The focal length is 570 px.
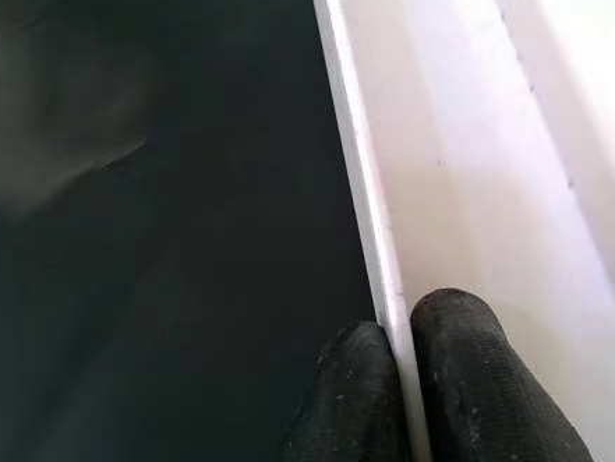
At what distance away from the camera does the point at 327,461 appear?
6.1 cm

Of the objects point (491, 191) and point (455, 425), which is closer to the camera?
point (455, 425)

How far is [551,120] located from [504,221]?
5.0 cm

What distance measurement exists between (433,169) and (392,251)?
4.9 centimetres

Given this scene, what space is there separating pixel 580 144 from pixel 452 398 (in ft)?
0.412

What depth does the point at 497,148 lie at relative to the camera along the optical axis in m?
0.160

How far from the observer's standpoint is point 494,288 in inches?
5.20

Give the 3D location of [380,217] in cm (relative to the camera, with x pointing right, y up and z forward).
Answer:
(1.5, 0.3, 11.5)

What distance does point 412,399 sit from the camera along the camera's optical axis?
80 millimetres

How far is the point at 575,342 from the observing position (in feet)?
0.419

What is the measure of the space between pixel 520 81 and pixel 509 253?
0.069m

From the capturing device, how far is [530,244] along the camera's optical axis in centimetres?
14.1

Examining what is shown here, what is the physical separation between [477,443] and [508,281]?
0.261 feet

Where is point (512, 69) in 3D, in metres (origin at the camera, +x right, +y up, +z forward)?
(0.067, 0.053, 0.180)

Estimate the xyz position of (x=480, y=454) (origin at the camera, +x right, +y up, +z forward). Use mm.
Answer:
(19, -25, 60)

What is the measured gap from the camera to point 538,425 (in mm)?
60

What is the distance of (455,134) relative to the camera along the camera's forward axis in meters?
0.125

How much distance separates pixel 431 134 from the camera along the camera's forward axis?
0.126 m
